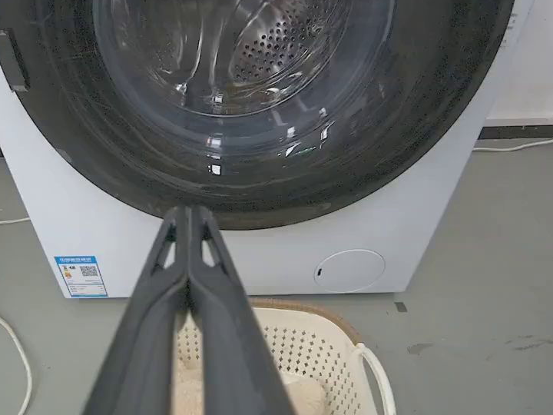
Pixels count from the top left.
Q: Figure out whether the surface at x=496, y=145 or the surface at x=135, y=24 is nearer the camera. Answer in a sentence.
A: Depth-wise, of the surface at x=135, y=24 and the surface at x=496, y=145, the nearer is the surface at x=135, y=24.
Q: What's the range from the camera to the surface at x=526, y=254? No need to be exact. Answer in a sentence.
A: The estimated depth of the surface at x=526, y=254 from the camera is 0.85 meters.
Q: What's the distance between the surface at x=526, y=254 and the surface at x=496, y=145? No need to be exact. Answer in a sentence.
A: As the crow flies, the surface at x=526, y=254 to the surface at x=496, y=145 is 0.43 meters.
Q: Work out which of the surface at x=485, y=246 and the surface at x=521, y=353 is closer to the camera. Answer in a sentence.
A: Comparing how far the surface at x=485, y=246 and the surface at x=521, y=353 are from the camera, the nearer is the surface at x=521, y=353.
